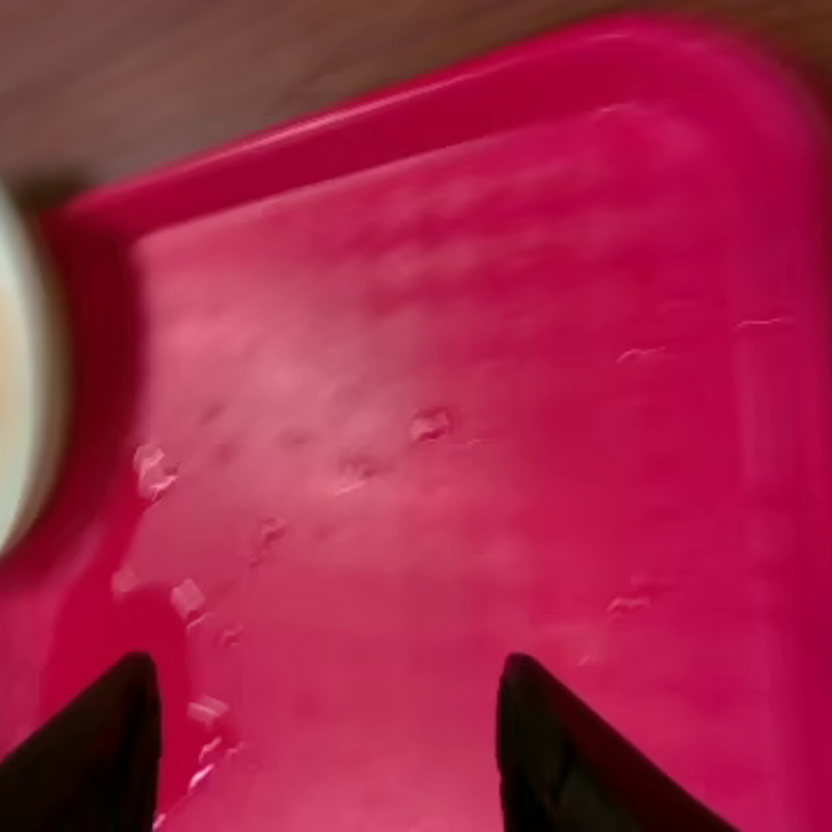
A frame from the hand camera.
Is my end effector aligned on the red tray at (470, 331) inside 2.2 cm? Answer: no
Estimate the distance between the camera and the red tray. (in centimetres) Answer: 19.8 cm
